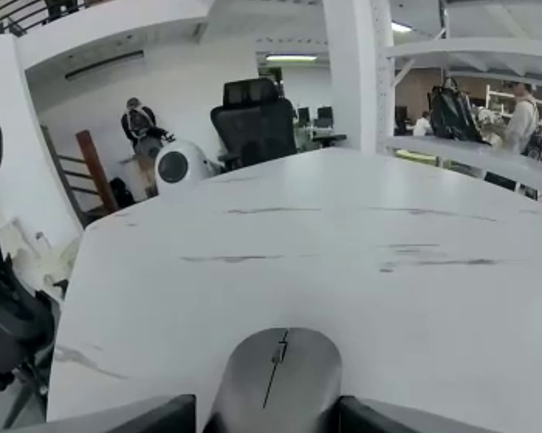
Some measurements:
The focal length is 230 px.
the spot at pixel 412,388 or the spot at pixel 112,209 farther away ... The spot at pixel 112,209.
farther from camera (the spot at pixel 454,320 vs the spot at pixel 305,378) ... The spot at pixel 454,320.
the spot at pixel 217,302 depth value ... 6 in.
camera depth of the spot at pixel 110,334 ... 6 in.
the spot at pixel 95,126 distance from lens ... 126 in.
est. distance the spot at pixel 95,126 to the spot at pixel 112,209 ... 60 in.
